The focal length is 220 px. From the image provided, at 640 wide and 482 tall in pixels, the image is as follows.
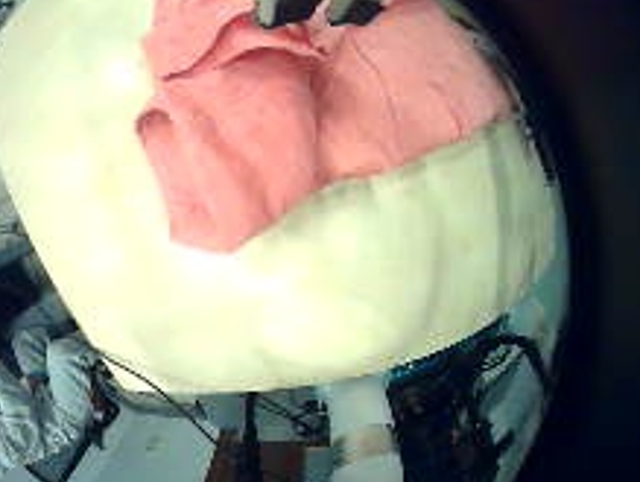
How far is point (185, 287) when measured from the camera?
0.708 ft

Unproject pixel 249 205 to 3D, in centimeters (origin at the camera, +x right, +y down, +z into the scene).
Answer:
(-4.6, -2.5, 15.1)

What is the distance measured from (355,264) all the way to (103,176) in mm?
292

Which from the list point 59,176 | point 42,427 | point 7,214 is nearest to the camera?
point 59,176

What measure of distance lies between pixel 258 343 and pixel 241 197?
0.197 m

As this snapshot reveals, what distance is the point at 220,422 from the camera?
1.769ft

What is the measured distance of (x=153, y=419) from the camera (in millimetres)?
1042

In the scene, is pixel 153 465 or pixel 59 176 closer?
pixel 59 176

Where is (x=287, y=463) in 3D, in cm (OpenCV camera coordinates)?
(2.8, 134.0, 103.5)

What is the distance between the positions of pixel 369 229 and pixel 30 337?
1.296 metres

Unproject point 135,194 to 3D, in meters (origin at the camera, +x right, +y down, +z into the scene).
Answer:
(-0.179, -0.059, 0.172)

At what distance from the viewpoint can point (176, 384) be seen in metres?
0.260

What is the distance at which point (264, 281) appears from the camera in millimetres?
236

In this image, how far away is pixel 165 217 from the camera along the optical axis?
18.8 cm

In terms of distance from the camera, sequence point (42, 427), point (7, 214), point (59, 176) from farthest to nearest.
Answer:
point (7, 214), point (42, 427), point (59, 176)

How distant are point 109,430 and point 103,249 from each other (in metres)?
2.085

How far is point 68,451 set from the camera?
9.40 inches

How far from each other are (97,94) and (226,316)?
1.001 feet

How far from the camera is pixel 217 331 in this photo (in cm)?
24.3

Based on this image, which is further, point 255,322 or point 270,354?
point 270,354

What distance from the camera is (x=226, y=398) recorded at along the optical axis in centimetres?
50.3

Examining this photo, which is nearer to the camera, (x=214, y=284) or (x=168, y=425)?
(x=214, y=284)

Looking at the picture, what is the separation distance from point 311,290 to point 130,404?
82.21 inches
